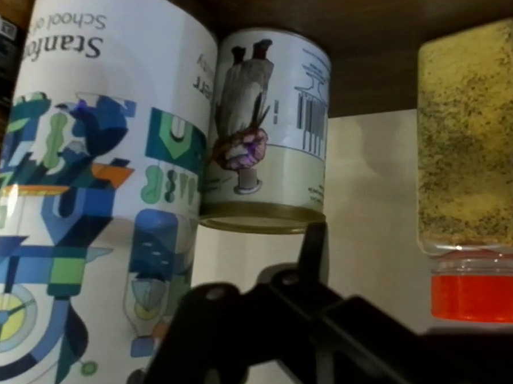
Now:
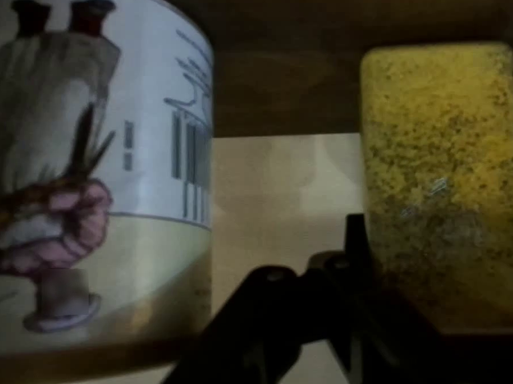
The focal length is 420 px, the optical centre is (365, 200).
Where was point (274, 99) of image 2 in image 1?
[376, 82]
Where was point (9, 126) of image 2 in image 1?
[229, 106]
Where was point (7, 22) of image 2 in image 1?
[230, 58]
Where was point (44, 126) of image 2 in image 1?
[242, 105]
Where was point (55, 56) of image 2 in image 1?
[246, 72]
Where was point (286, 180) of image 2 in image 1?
[412, 146]
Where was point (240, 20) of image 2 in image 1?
[338, 36]
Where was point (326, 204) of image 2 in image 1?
hidden
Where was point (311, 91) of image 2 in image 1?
[398, 73]
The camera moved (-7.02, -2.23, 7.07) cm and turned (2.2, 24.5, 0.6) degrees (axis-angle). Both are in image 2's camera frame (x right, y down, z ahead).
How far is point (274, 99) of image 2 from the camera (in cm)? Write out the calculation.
Match in image 1: (376, 82)
Lens distortion: small
Without the rotation = (376, 82) rotated by (-2.2, -24.5, -0.6) degrees = (186, 91)
Disparity in x = 186 − 274 = -88 px
Pixels from centre = 186 − 365 = -179 px
Depth = (focal length × move right − pixels from centre × move ahead) ÷ disparity = (420 × (-7.02) − (-179) × 7.07) ÷ (-88) = (-2948.4 − (-1265.53)) ÷ (-88) = -1682.87 ÷ (-88) = 19.1 cm
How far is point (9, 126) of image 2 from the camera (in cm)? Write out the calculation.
Match in image 1: (229, 106)
Lens distortion: small
Without the rotation = (229, 106) rotated by (-2.2, -24.5, -0.6) degrees = (-18, 102)
Disparity in x = -18 − 9 = -27 px
Pixels from centre = -18 − 365 = -383 px
Depth = (focal length × move right − pixels from centre × move ahead) ÷ disparity = (420 × (-7.02) − (-383) × 7.07) ÷ (-27) = (-2948.4 − (-2707.81)) ÷ (-27) = -240.59 ÷ (-27) = 8.9 cm
